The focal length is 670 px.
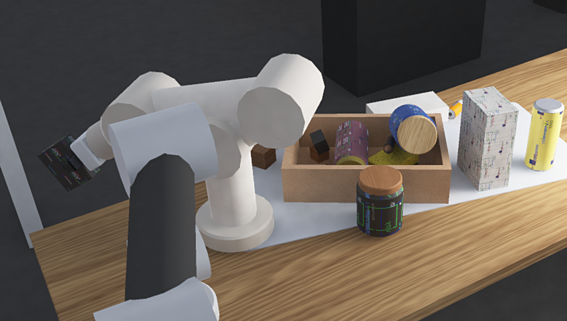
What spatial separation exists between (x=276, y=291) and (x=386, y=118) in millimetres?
460

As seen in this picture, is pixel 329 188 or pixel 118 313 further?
pixel 329 188

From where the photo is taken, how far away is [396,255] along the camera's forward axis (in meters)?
1.10

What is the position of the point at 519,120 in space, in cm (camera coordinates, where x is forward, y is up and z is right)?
(143.1, 8.5, 50.7)

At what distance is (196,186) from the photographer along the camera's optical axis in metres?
1.31

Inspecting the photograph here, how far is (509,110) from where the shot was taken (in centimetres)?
115.1

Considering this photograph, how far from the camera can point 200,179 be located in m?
0.73

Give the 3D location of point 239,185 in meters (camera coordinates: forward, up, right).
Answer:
(1.094, -0.041, -0.073)

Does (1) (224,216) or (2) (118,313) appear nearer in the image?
(2) (118,313)

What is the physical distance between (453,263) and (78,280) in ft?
2.02

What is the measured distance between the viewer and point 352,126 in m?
1.30

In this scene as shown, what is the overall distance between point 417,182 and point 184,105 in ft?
1.93

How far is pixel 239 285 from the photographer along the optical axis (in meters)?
1.07

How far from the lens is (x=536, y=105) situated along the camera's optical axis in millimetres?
1214

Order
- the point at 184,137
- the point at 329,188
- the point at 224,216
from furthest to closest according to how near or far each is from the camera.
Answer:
1. the point at 329,188
2. the point at 224,216
3. the point at 184,137

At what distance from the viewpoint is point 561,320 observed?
1803mm

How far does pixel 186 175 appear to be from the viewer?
0.69m

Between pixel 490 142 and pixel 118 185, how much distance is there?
5.388 feet

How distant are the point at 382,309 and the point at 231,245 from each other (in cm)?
27.6

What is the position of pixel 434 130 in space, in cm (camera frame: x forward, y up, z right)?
(118.2, 5.3, 26.8)

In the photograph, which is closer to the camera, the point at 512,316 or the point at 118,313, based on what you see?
the point at 118,313

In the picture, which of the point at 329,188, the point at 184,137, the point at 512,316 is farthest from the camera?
the point at 512,316

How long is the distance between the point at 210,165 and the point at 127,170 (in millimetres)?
89
